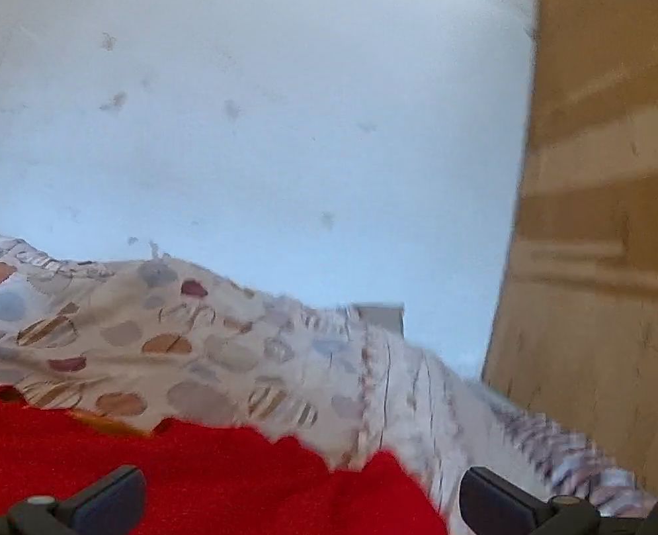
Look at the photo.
Prompt: the surface at x=648, y=437 or the surface at x=95, y=371 nearer to camera
Response: surface at x=95, y=371

Prompt: More than 2000 mm between the camera and the surface at x=131, y=196? Reply YES or NO.
Response: NO

Prompt: Estimate the camera's range to the surface at x=575, y=355. Give it in mm. Digits only.
Response: 1065

Prompt: For the surface at x=33, y=302 and the surface at x=242, y=145, whose distance to the camera is larger?
Response: surface at x=242, y=145

Prompt: Calculate the distance from the surface at x=242, y=145 to the surface at x=648, y=437. Give it in mm. Digits only.
Response: 1374

